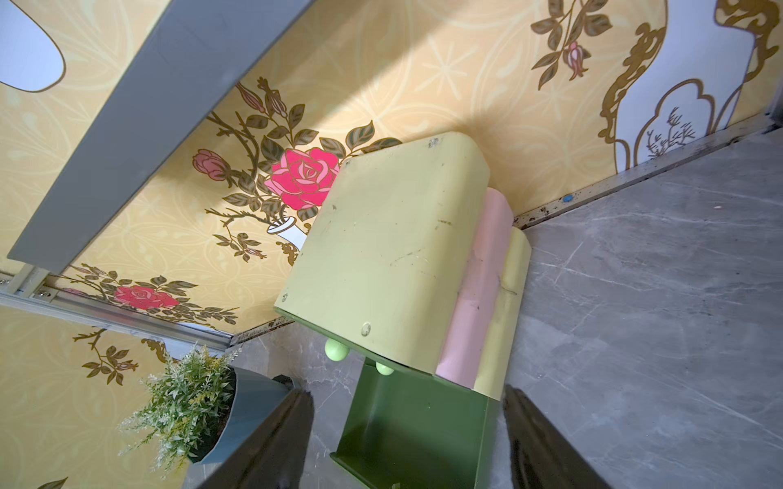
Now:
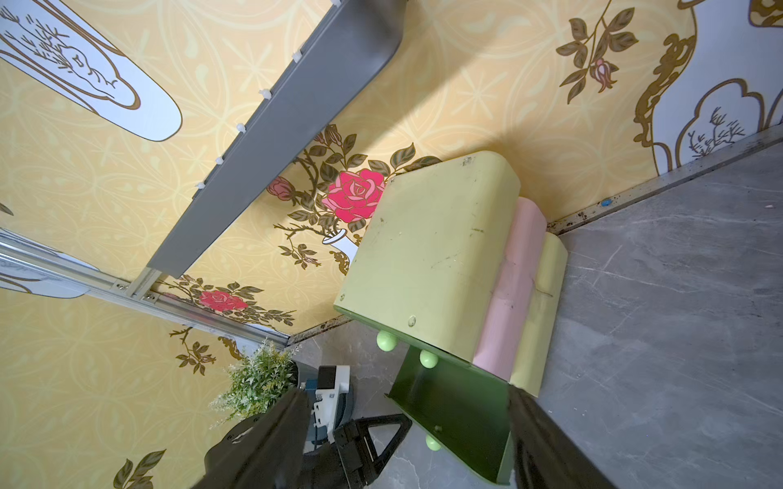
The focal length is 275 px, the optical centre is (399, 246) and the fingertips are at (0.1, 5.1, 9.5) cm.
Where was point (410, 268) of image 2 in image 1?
[364, 264]
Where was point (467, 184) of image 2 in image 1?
[433, 168]
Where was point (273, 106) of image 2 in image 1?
[164, 32]
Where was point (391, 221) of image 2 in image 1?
[345, 209]
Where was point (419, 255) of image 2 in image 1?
[375, 250]
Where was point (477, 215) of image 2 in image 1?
[444, 205]
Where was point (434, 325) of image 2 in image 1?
[391, 335]
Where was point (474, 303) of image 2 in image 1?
[438, 308]
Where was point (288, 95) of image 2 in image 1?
[185, 18]
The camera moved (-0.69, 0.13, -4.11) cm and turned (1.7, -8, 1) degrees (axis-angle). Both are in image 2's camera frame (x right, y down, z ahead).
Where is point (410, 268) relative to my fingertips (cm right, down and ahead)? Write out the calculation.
Match in image 1: (364, 264)
Lens distortion: small
Corrected for the turn = (364, 264) rotated by (-1.7, 8, -1) degrees = (403, 272)
Shift in x = 403 - 410 = -7 px, too small to triangulate
Estimated depth ≈ 28.5 cm
Right of the camera = (x - centre x) · depth / focal length = (410 - 399) · 28.5 / 275 = 1.1 cm
Down from the camera = (y - centre y) · depth / focal length = (268 - 246) · 28.5 / 275 = 2.3 cm
From the fingertips = (right, down, depth) - fingertips = (1.1, 2.3, 28.5) - (0.1, 5.1, 9.5) = (1.0, -2.8, 19.0) cm
Between the fingers? no
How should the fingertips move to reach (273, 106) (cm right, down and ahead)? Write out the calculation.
Match in image 1: (164, 32)
Lens distortion: small
Corrected for the turn = (164, 32) rotated by (-1.7, 8, -1) degrees = (224, 68)
Shift in x = 224 - 273 = -49 px
Pixels from centre = 224 - 399 = -175 px
Depth = (focal length · move right - pixels from centre · move ahead) / shift = (275 · (-0.69) - (-175) · (-4.11)) / (-49) = (-189.75 - 719.25) / (-49) = -909 / (-49) = 18.6 cm
Right of the camera ≈ -8.5 cm
Down from the camera ≈ -8.9 cm
From the fingertips = (right, down, depth) - fingertips = (-8.5, -8.9, 18.6) - (0.1, 5.1, 9.5) = (-8.6, -14.0, 9.1) cm
Between the fingers? no
